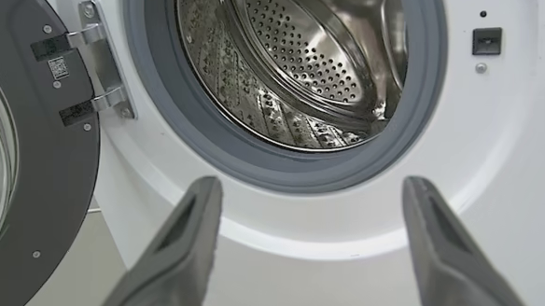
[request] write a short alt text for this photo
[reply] a gripper's two grey fingers in front of a white front-loading washing machine with a shiny metal drum.
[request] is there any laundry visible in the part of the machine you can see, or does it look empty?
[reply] it looks empty
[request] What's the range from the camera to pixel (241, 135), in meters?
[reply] 0.597 m.
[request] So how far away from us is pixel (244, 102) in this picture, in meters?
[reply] 0.818 m.
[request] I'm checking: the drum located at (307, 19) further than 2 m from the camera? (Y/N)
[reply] N.
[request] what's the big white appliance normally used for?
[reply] washing clothes
